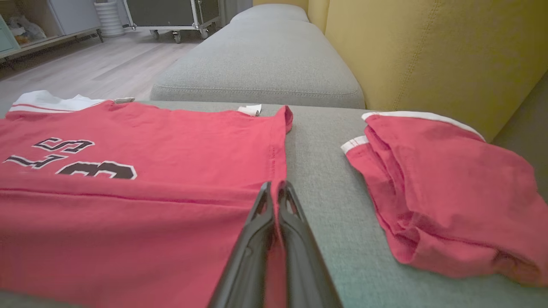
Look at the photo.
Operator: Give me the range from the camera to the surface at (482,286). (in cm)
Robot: 13.9 centimetres
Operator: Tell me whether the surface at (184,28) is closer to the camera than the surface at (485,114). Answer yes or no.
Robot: no
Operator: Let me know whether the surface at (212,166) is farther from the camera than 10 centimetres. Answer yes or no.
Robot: yes
